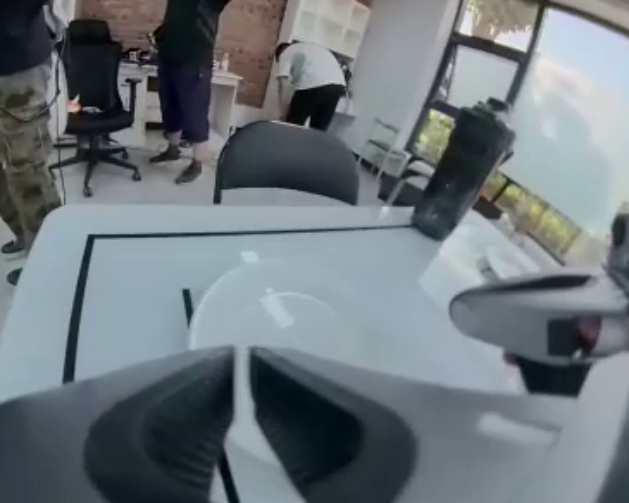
Q1. Check whether the distance from the camera to the spot at pixel x=267, y=95 is below 500 cm. True or false?
A1. True.

Q2. Check whether the distance from the camera to the spot at pixel x=417, y=21 is below 440 cm. True or false?
A2. True.

Q3. Check whether the distance from the camera to the spot at pixel x=293, y=33 is below 400 cm. True or false?
A3. True.

Q4. Check whether the distance from the camera to the spot at pixel x=33, y=136 is below 20 cm. True or false?
A4. False.

Q5. Check whether the distance from the camera to the spot at pixel x=435, y=147 is below 400 cm. True or false?
A5. True.

Q6. Check whether the distance from the camera to the spot at pixel x=359, y=97 is below 600 cm. True or false?
A6. True.

Q7. Camera distance of the spot at pixel x=245, y=422? Tell me briefly.
A7. Estimated at 13 cm.

Q8. distance the spot at pixel x=293, y=33 and the spot at pixel x=245, y=422
Tell me briefly.
A8. About 312 cm.

